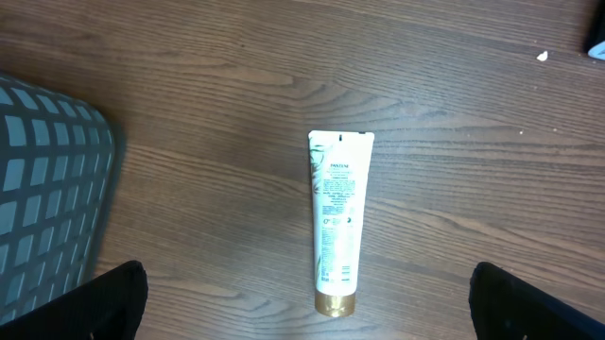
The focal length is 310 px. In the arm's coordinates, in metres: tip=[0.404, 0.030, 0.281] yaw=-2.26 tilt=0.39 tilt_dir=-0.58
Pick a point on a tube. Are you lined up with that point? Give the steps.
Tube: pixel (338, 149)
Going straight down, the gripper lands at: (313, 183)
Error right in the picture: about 0.029 m
Error up in the picture: about 0.040 m
Picture right, in the arm's axes = (cos(yaw), sin(yaw)) = (cos(-2.26), sin(-2.26)) = (-0.636, -0.772)
Picture up, in the arm's axes = (-sin(yaw), cos(yaw)) = (0.772, -0.636)
Move = error right * picture right + error up * picture up = 0.029 * (-0.636, -0.772) + 0.040 * (0.772, -0.636) = (0.012, -0.048) m
Goal = tip + move = (0.404, 0.030) + (0.012, -0.048) = (0.416, -0.018) m
Length of the move = sqrt(0.012^2 + (-0.048)^2) = 0.049 m
Lined up (within 0.02 m)? 0.049 >= 0.02, so no
